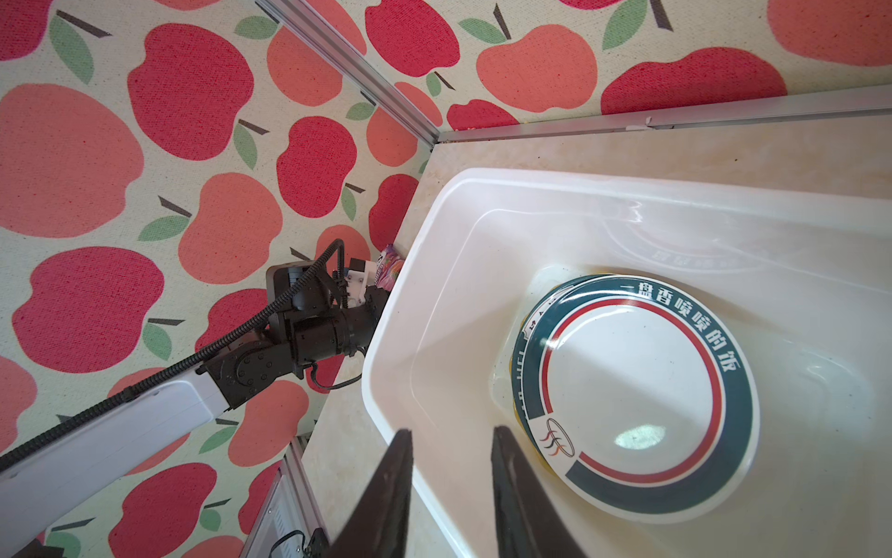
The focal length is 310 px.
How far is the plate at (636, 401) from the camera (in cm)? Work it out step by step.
Real size ≈ 18.0 cm
Edge pixels: (554, 471), (719, 320)
Size in pixels = √((719 - 554)² + (471 - 320)²) = 224 px
Distance = focal length · real size / size in pixels = 310 · 18.0 / 224 = 24.9 cm
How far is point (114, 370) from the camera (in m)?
0.489
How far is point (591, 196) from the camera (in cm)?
21.1
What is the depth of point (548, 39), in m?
0.384
